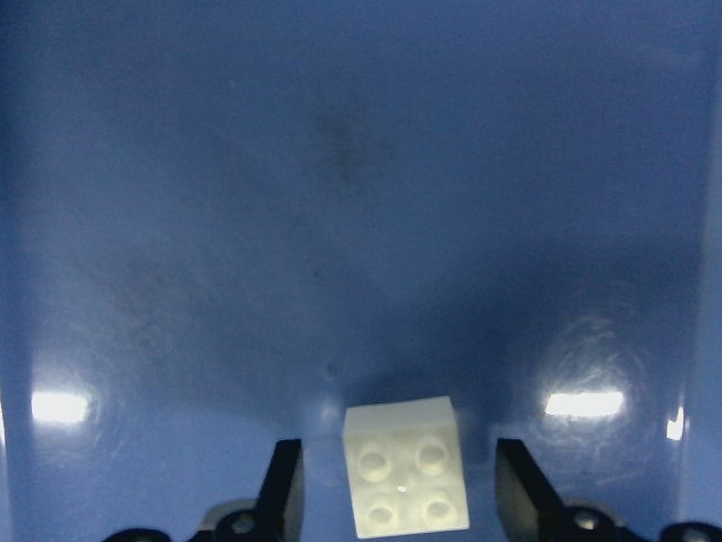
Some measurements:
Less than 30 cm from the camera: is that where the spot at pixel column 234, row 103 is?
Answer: Yes
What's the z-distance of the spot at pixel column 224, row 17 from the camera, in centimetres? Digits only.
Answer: 15.4
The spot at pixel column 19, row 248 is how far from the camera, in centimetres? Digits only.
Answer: 16.7
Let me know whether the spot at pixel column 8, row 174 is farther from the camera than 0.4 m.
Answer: No
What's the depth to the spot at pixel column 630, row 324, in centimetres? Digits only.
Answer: 15.8
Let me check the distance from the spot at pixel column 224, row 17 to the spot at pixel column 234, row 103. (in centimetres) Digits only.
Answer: 2.4
